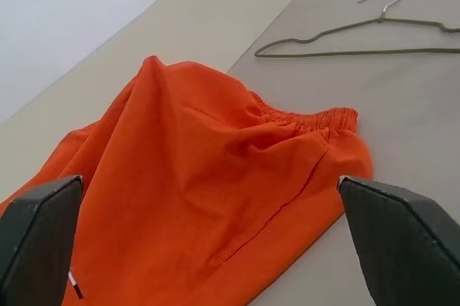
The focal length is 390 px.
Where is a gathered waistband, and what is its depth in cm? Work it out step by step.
Location: (338, 117)
Edges: (259, 107), (356, 123)
Span in pixels = sqrt((356 - 259)^2 + (123 - 107)^2) = 98 px
Actual span: about 9.3 cm
Distance from the camera = focal length * actual span / span in pixels = 390 * 9.3 / 98 = 37.0 cm
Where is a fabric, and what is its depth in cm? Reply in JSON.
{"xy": [209, 183], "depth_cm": 33.3}
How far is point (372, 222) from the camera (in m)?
0.09
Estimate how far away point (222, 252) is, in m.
0.30
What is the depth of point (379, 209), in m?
0.09
